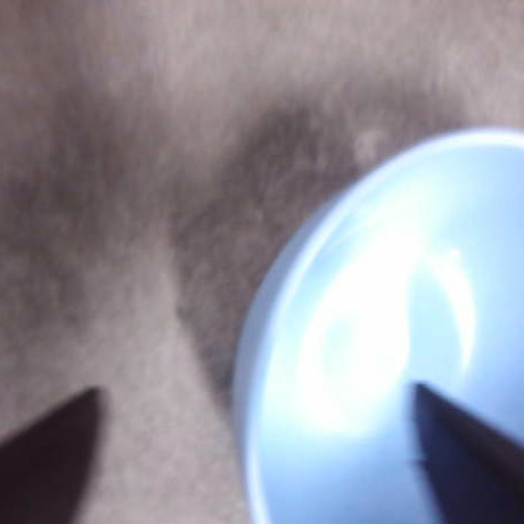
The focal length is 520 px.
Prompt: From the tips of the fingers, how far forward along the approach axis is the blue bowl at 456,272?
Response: The blue bowl at 456,272: 6.0 centimetres.

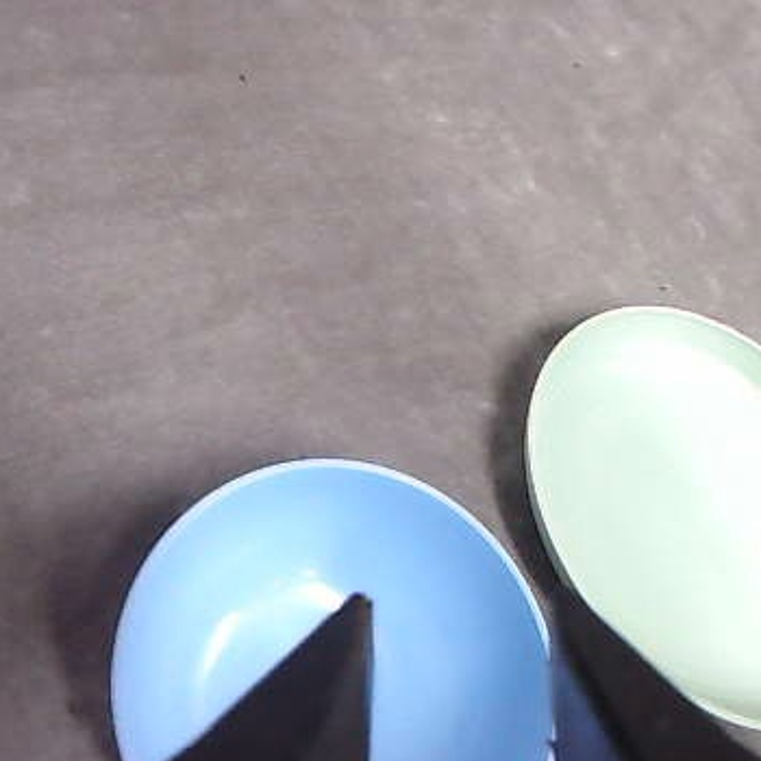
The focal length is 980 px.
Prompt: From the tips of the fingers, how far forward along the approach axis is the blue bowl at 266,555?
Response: The blue bowl at 266,555: 18.4 centimetres.

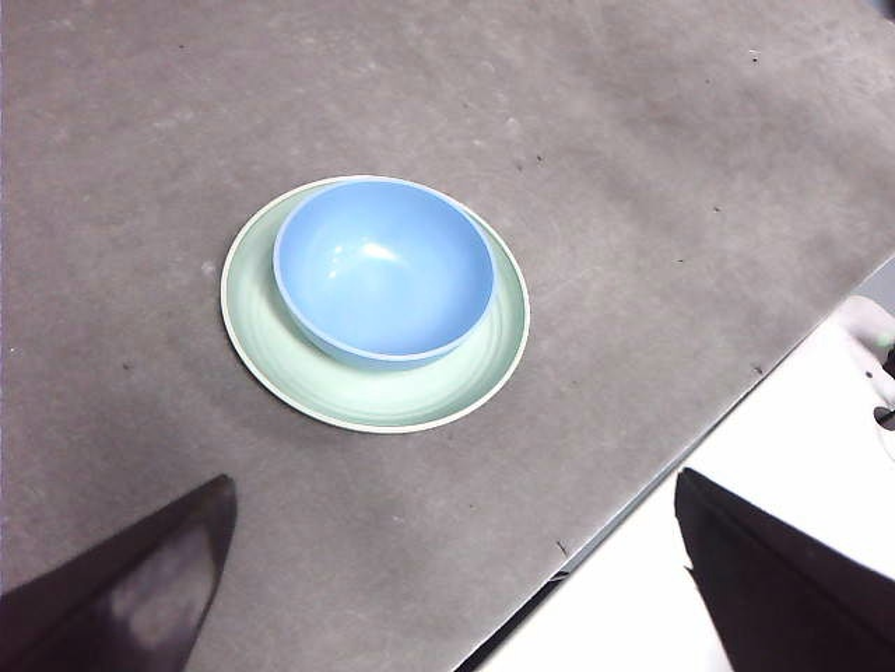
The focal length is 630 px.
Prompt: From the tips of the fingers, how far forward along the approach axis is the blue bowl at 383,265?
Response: The blue bowl at 383,265: 33.2 centimetres.

